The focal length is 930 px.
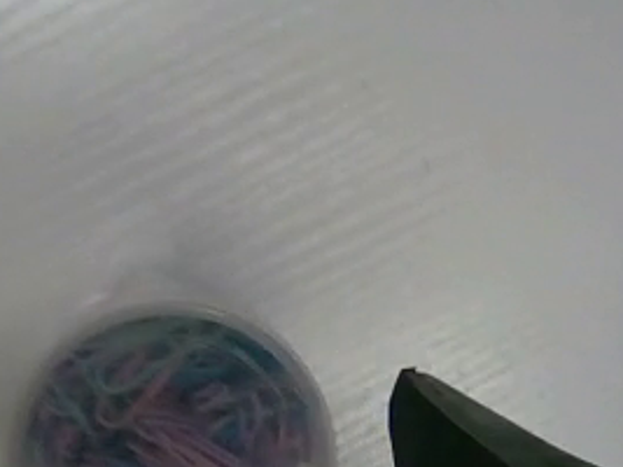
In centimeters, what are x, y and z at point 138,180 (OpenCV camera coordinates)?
(-3.8, -1.2, 20.2)

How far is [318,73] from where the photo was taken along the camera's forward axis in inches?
8.25

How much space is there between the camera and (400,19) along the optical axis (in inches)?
8.38

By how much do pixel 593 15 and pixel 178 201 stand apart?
0.103m

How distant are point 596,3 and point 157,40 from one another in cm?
10.0

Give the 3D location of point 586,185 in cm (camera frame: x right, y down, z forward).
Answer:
(6.3, -1.1, 22.8)

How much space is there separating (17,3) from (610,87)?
13.5 cm

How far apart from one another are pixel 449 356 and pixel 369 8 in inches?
3.23

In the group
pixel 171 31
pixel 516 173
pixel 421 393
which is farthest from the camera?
pixel 516 173

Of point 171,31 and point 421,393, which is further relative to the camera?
point 171,31

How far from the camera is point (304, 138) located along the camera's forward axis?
21.0 cm

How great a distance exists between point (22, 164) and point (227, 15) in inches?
2.18

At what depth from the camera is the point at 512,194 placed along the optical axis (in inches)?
8.80

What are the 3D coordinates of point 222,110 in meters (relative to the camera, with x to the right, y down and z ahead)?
(-0.020, -0.027, 0.205)

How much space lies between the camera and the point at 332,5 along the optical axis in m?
0.209

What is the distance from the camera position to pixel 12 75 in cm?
19.3

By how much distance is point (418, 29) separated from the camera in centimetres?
21.4

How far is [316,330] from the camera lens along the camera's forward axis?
0.707ft

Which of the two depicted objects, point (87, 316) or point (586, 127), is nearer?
point (87, 316)

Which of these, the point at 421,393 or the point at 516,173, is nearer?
the point at 421,393

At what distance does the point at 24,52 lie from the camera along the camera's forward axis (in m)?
0.193

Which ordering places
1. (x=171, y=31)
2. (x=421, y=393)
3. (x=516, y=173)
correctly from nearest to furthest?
(x=421, y=393), (x=171, y=31), (x=516, y=173)
